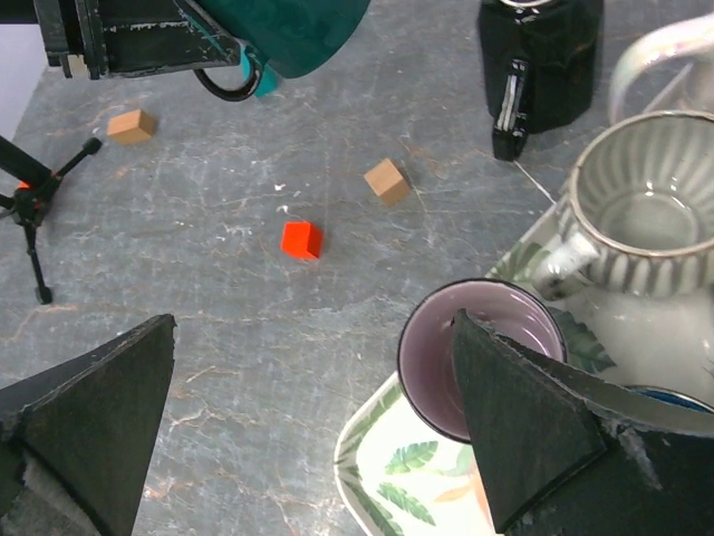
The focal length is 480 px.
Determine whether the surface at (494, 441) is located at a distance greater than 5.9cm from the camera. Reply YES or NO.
YES

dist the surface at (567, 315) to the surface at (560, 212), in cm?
7.6cm

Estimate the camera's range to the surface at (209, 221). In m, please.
0.482m

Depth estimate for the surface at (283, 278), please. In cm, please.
43.1cm

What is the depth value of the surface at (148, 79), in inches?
23.1in

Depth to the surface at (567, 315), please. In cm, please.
33.5cm

